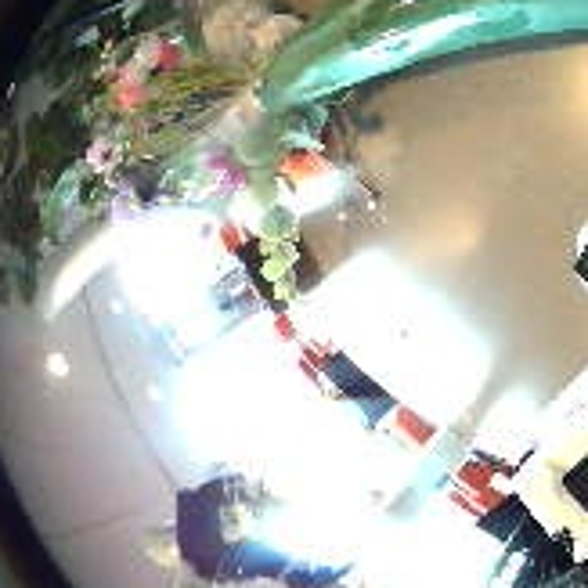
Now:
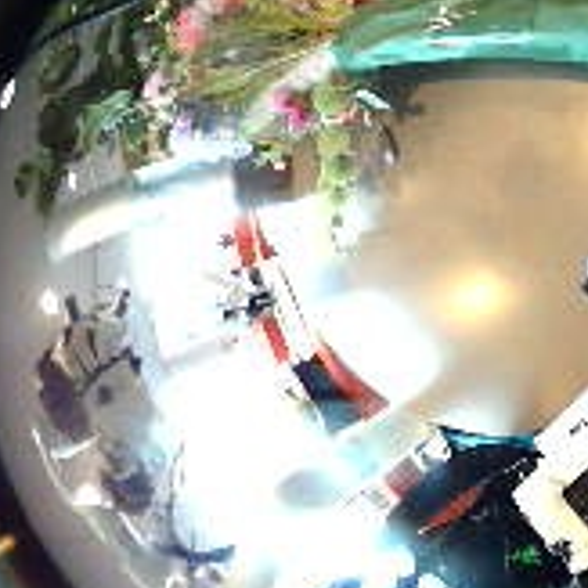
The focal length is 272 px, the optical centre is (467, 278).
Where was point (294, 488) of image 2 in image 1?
[396, 516]
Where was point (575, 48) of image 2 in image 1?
moved
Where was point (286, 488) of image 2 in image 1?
[390, 518]
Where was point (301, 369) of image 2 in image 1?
[330, 369]
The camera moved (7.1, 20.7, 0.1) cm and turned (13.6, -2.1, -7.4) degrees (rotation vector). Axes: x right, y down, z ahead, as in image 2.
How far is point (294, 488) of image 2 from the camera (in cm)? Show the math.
Same point in image 1: (396, 516)
Lens distortion: too large to triangulate
Depth ≈ 29.3 cm
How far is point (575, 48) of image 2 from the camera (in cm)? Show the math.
Same point in image 1: it moved, so can't triangulate
Depth ≈ 7.3 cm
